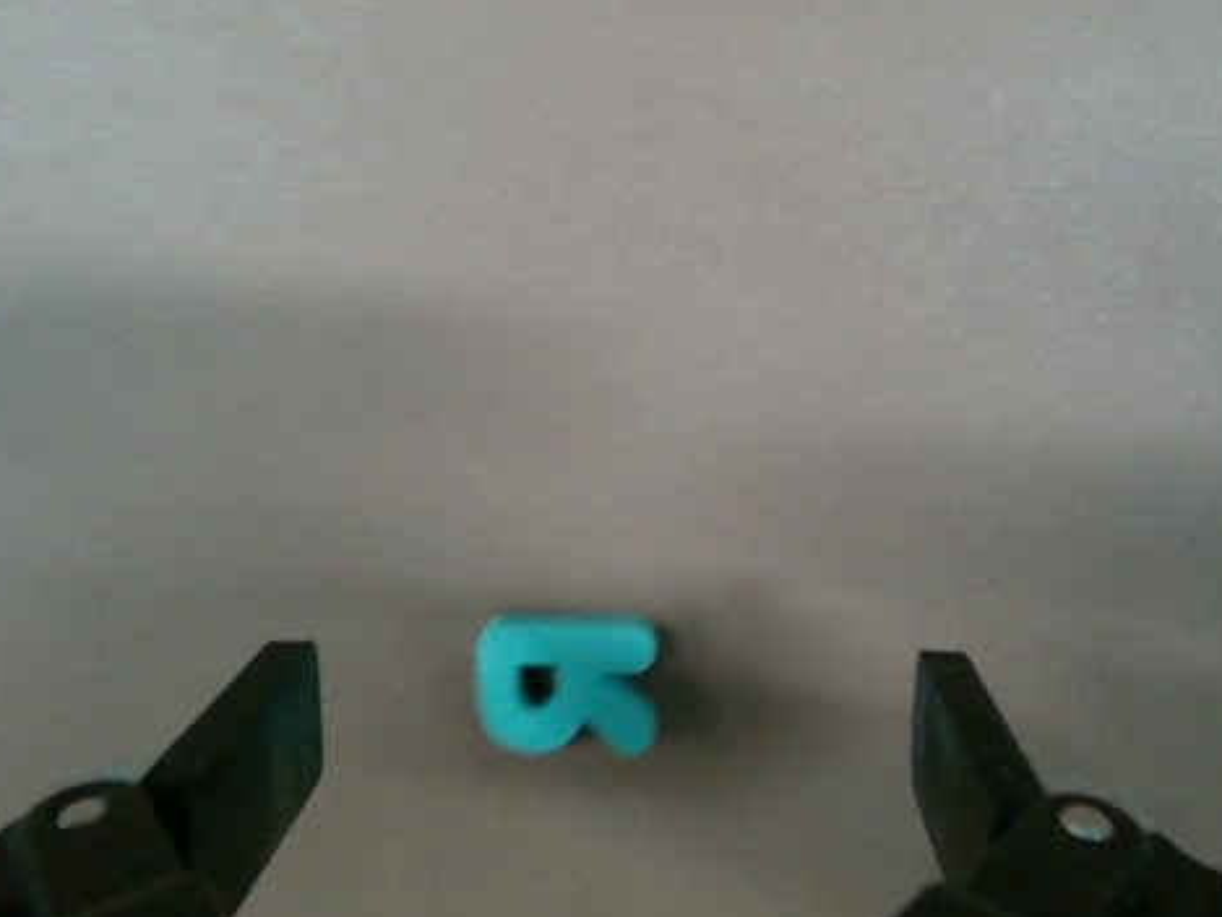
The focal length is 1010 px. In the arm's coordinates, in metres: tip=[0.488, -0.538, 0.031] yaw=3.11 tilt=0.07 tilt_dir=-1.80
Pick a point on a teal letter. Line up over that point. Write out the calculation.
Teal letter: pixel (566, 689)
Where the gripper would land: (627, 640)
Offset right in the image ≈ -0.012 m
Offset up in the image ≈ -0.008 m
Image right, in the arm's axes = (cos(yaw), sin(yaw)) = (cos(3.11), sin(3.11)) = (-1.000, 0.032)
Image up, in the arm's axes = (-sin(yaw), cos(yaw)) = (-0.032, -1.000)
Move = offset right × image right + offset up × image up = -0.012 × (-1.000, 0.032) + (-0.008) × (-0.032, -1.000) = (0.012, 0.008) m
New position = tip + move = (0.488, -0.538) + (0.012, 0.008) = (0.500, -0.530) m
Length of the move = √(0.012² + 0.008²) = 0.014 m
Lined up before the move (within 0.02 m)? 0.014 < 0.02, so yes
